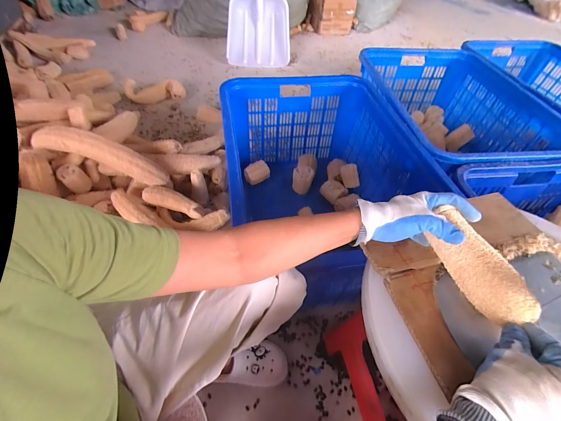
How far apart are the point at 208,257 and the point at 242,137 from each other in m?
0.98

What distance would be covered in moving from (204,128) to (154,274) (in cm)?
142.1

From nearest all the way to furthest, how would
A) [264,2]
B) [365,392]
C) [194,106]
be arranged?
1. [365,392]
2. [194,106]
3. [264,2]

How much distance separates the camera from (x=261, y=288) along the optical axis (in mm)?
401

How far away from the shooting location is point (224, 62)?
2012 millimetres

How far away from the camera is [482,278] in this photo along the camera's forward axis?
36.1 centimetres

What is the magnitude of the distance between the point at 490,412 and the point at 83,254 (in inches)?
15.32

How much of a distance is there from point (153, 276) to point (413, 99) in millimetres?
1652

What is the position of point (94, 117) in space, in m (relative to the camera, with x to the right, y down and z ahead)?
(-0.750, -0.376, 1.152)

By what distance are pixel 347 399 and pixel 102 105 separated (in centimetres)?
151.3

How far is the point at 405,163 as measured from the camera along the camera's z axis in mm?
893

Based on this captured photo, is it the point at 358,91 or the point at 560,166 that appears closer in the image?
the point at 560,166

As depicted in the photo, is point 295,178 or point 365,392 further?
point 295,178

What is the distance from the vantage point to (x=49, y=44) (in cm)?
209.3

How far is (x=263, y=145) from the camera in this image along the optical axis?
4.444 ft

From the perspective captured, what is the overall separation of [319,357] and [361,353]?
16.4 cm

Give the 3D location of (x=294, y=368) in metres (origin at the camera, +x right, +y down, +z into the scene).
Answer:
(0.039, 0.444, 0.798)

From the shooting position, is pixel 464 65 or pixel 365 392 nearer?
pixel 365 392

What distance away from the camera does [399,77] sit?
1.44 metres

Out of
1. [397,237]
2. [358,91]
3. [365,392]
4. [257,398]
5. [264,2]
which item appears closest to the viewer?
[397,237]

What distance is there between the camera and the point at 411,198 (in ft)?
1.36

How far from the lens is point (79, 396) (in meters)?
0.24

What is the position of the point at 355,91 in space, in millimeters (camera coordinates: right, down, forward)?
(300, -472, 1132)
